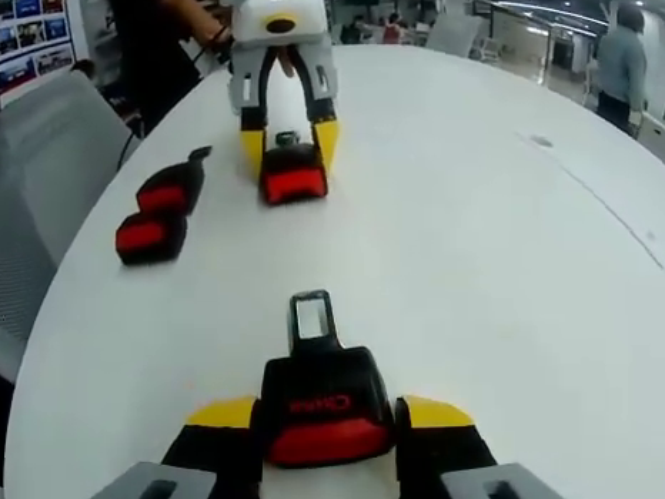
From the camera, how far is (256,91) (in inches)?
9.40

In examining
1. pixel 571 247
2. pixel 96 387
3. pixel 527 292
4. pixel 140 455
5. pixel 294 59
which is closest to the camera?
pixel 140 455

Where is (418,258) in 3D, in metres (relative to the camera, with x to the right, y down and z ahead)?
(0.056, 0.006, 0.190)

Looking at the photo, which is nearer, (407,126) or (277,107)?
(407,126)

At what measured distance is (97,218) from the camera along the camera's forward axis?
10.30 inches

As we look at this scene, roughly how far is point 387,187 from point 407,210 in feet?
0.120

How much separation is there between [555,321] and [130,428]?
251 millimetres

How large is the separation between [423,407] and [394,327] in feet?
0.212

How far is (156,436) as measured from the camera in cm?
10.8

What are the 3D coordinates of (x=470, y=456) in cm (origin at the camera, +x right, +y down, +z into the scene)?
(3.7, 5.4, 6.0)

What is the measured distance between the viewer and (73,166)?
317 mm

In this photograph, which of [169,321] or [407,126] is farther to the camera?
[407,126]

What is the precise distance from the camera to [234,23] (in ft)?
0.603

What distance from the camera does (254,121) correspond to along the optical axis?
24.6cm

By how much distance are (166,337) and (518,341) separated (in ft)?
0.664

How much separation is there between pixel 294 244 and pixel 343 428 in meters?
0.134

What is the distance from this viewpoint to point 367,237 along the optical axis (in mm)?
208

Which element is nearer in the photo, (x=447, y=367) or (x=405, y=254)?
(x=447, y=367)

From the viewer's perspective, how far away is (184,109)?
0.581 meters

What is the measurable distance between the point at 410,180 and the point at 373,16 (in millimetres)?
5785

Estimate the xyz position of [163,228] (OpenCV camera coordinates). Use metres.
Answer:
(-0.119, -0.016, 0.190)

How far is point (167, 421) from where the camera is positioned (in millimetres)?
115

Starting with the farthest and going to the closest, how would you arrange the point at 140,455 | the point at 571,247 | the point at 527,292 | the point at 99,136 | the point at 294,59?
the point at 99,136
the point at 294,59
the point at 571,247
the point at 527,292
the point at 140,455
